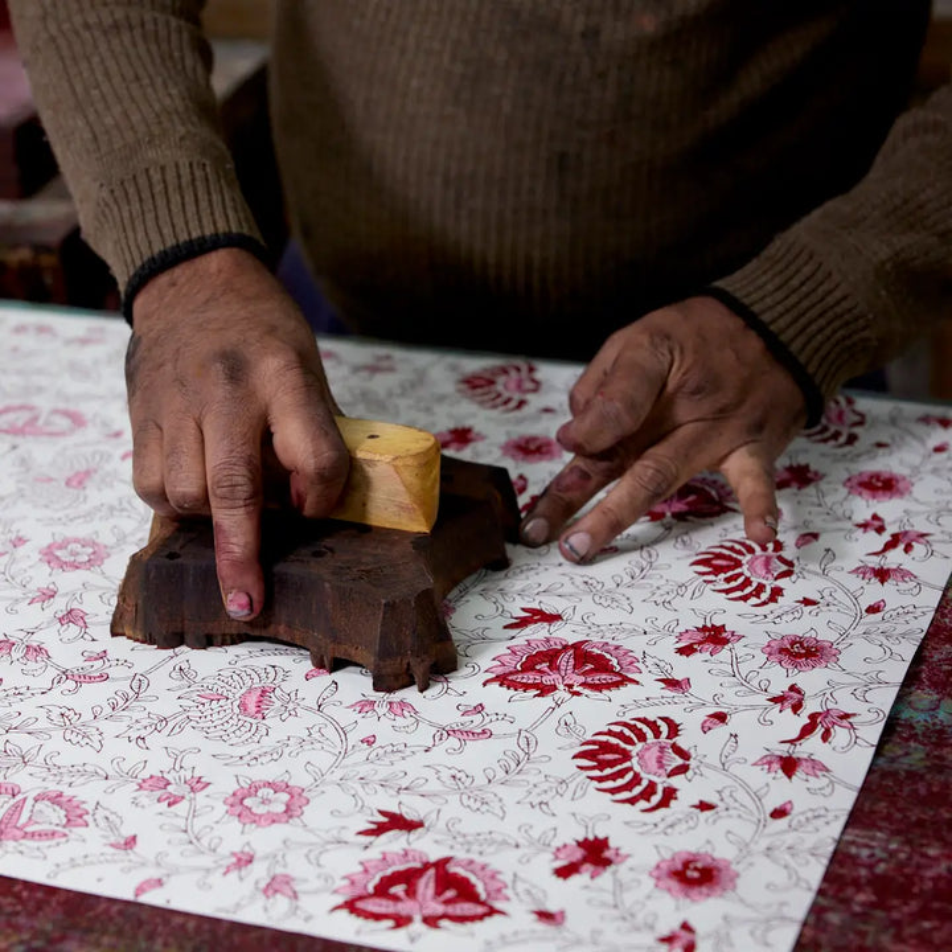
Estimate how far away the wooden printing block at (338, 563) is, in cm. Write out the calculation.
Endpoints: (111, 632), (511, 482)
Actual size ≈ 17.6 cm
Apparent size = √((511 − 111)² + (632 − 482)²) = 427 px
Focal length ≈ 3150 px
Distance from the camera = focal length × actual size / apparent size = 3150 × 17.6 / 427 = 129.8 cm
